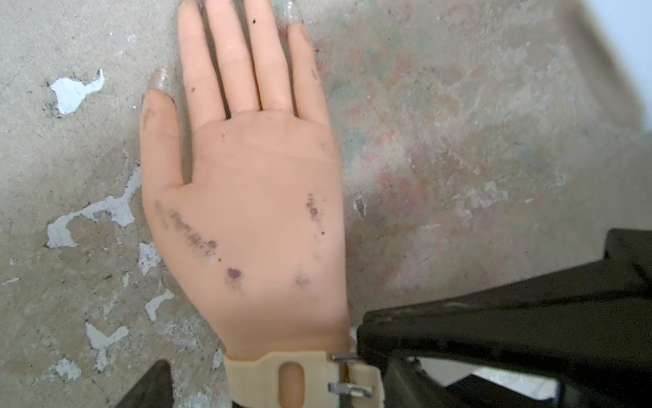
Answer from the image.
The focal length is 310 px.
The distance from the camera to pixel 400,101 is 17.9 cm.
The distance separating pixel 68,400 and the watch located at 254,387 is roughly 10.9 cm.
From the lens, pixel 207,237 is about 11.1 cm away.
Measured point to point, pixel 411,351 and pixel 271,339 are 4.8 cm apart.
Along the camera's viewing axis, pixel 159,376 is 8.0 cm out.
